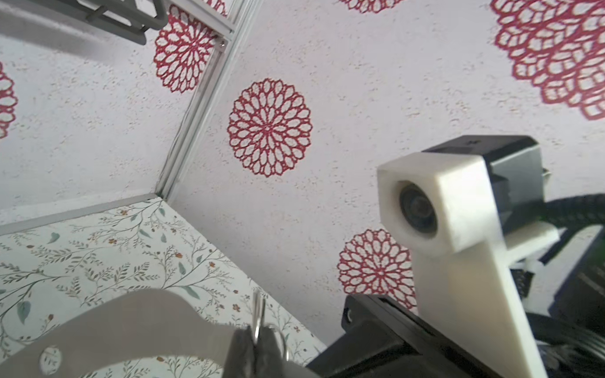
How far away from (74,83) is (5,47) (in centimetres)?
10.2

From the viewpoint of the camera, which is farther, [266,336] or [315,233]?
[315,233]

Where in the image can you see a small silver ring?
(257,315)

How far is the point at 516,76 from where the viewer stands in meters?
0.554

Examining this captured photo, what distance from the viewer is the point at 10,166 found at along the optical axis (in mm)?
385

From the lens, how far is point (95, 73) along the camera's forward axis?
16.92 inches

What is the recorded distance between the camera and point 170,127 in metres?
0.671

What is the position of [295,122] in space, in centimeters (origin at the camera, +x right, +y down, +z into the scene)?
(-2.2, -14.1, 66.4)

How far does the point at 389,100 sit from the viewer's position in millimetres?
609

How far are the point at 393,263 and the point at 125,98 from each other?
0.609m

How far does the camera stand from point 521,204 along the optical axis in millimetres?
116

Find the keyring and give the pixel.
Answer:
(129,334)

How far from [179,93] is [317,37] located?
1.070ft

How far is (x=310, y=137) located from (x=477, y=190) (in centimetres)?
56.5

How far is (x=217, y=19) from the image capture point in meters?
0.568

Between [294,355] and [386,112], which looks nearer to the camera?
[294,355]

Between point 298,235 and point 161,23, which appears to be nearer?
point 161,23

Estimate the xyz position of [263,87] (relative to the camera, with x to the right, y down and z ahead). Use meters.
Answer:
(-0.096, -0.221, 0.672)

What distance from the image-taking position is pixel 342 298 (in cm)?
68.6
